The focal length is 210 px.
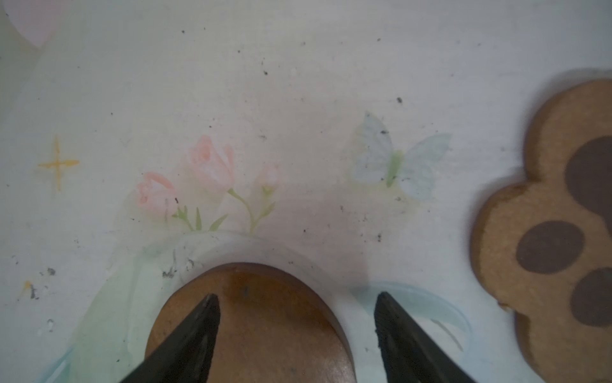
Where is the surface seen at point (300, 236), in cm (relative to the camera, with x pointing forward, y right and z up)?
(11.0, 0.1, -2.5)

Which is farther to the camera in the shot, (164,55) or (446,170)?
(164,55)

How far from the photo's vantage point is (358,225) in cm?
10.5

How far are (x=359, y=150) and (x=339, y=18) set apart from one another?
61mm

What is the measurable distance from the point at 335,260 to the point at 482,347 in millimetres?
74

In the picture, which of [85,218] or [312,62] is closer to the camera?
[312,62]

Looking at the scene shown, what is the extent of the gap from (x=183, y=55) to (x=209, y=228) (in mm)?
89

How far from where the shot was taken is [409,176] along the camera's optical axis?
0.333 feet

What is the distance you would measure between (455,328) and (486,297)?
19 mm

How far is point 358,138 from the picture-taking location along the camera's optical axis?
0.343 ft

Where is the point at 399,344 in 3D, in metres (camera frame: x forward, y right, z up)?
(0.081, 0.038, -0.056)

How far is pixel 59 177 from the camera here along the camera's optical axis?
131 millimetres

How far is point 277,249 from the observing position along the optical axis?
11.2 centimetres

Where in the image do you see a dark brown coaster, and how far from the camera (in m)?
(252,328), 0.102 m

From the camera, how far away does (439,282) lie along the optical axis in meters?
0.100

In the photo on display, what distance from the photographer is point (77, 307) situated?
0.130 m

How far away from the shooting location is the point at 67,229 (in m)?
0.131

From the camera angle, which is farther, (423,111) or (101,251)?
(101,251)
